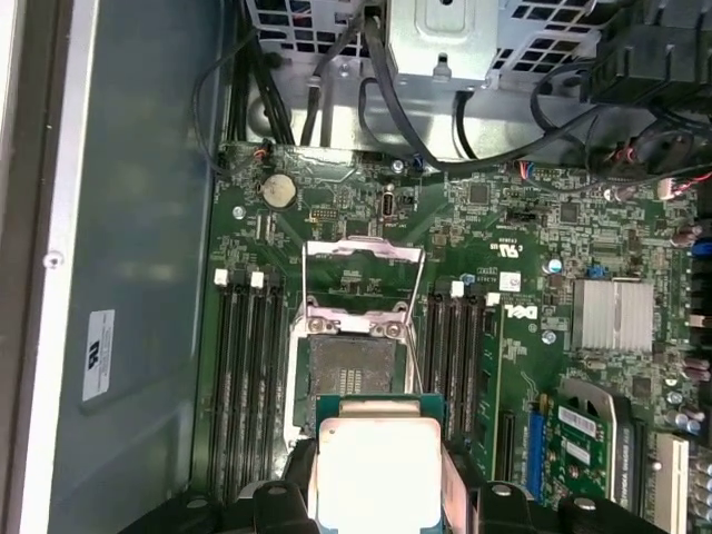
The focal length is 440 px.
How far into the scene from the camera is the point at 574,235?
0.28m

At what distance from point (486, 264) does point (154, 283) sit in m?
0.19

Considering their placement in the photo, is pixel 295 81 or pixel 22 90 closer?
pixel 22 90

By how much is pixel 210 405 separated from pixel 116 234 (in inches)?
5.49

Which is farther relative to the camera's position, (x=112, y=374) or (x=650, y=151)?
(x=650, y=151)

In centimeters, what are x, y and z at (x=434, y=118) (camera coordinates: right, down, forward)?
(5.3, -10.2, 29.1)

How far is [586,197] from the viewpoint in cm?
27.8

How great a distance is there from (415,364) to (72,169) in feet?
0.67

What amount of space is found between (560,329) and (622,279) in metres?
0.05

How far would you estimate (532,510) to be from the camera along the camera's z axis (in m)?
0.11

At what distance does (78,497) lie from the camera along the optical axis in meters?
0.14

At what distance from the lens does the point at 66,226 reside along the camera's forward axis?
0.12 meters

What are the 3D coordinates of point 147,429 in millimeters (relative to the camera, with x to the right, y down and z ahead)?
(-96, 73, 202)

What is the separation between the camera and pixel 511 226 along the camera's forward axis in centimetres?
27.6

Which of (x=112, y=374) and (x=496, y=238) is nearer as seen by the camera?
(x=112, y=374)

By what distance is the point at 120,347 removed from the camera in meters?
0.17

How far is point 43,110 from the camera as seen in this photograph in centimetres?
11.6

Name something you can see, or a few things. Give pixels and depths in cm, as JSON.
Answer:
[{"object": "case-wall sticker", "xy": [99, 354], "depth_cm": 15.4}]
